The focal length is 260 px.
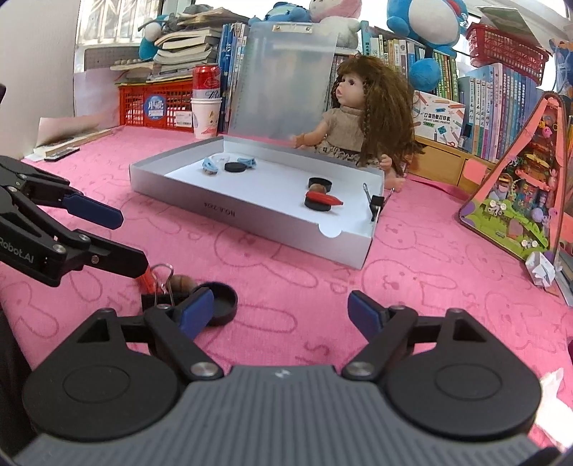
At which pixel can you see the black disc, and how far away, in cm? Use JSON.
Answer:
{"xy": [220, 301], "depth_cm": 17.5}

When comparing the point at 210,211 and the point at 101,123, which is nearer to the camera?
the point at 210,211

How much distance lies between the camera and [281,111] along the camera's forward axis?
57.5cm

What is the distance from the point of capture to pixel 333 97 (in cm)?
47.4

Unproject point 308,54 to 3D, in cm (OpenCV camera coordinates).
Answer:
(5.7, -39.0, 50.8)

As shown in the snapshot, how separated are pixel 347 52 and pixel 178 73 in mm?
423

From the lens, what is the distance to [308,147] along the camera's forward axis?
0.472 metres

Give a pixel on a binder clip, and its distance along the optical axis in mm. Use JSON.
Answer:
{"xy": [161, 287], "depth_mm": 180}

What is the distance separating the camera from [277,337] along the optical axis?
165mm

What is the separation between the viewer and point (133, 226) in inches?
9.82

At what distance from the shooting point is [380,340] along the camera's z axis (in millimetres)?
69

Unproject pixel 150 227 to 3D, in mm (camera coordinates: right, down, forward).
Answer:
(-135, 0, 250)

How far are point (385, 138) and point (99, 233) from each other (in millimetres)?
436

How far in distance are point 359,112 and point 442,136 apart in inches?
7.88

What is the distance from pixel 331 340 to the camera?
0.166 metres

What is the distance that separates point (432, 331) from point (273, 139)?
57.2cm

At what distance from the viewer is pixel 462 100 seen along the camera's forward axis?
1.455 feet

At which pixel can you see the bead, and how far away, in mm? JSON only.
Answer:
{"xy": [183, 281], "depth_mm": 179}

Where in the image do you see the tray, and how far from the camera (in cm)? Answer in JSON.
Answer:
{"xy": [251, 212], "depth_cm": 24.6}

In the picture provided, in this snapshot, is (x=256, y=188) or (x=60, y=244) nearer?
(x=60, y=244)

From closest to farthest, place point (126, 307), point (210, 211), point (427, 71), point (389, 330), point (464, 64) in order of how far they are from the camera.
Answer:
point (389, 330), point (126, 307), point (210, 211), point (427, 71), point (464, 64)
